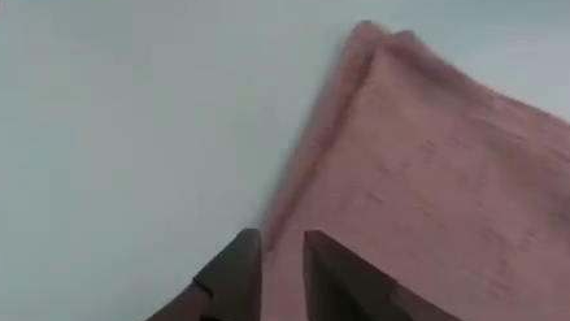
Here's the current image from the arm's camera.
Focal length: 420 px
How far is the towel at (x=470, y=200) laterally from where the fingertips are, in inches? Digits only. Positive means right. +4
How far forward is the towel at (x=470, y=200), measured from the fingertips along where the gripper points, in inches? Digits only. 4
